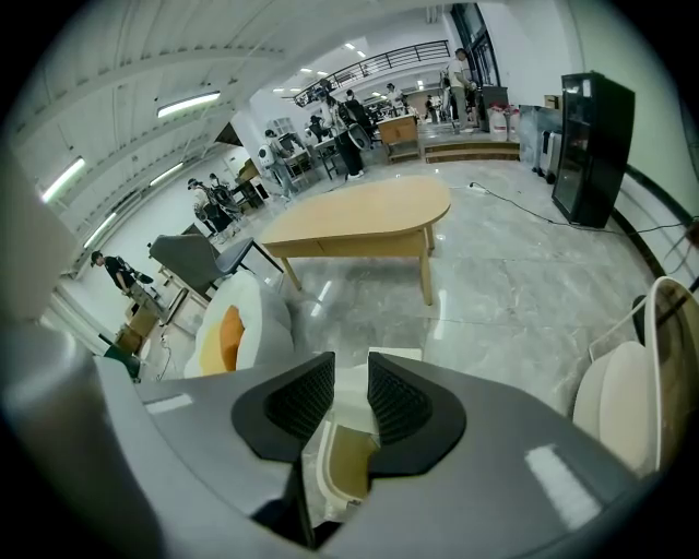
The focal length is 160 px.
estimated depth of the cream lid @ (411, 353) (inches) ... 11.2
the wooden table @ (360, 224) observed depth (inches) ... 21.9
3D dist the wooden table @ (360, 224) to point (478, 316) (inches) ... 25.2
